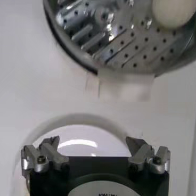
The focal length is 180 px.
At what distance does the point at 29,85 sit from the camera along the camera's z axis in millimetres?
430

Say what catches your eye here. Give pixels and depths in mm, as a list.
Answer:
- steamer (125,43): 322 mm
- plate (78,133): 425 mm
- baozi (173,11): 305 mm

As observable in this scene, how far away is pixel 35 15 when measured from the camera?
1.446 feet

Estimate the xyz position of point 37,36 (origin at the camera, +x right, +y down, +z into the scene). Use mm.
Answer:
(-153, -156, 439)

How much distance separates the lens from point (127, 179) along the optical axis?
141 mm

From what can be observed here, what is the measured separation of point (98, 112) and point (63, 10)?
0.251 metres

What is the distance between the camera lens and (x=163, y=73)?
258 mm

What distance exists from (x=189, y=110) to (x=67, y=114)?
1.082ft

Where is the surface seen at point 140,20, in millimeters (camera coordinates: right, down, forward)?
(77, -140, 328)

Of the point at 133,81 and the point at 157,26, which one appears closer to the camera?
the point at 133,81

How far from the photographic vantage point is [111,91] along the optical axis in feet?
0.877

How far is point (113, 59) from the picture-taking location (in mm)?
318

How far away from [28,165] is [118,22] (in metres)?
0.275

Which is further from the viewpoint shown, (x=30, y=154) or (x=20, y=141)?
(x=20, y=141)

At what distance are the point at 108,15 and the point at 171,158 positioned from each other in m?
0.396

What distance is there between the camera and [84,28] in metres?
0.308

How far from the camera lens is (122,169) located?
0.508 feet

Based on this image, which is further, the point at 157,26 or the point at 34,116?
the point at 34,116
